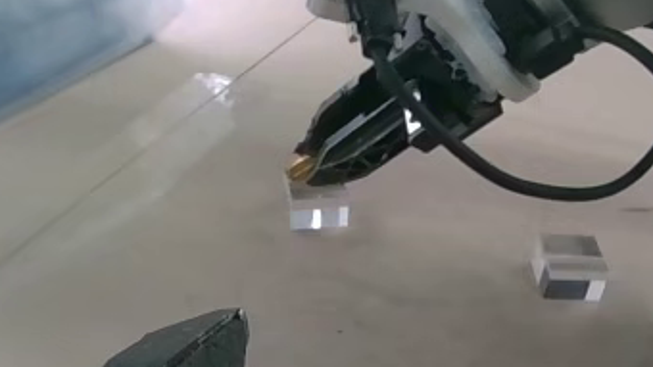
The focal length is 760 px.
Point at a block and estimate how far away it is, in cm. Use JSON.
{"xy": [571, 268], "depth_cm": 34.9}
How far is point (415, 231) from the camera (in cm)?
38.5
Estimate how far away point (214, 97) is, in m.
0.483
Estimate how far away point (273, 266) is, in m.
0.356
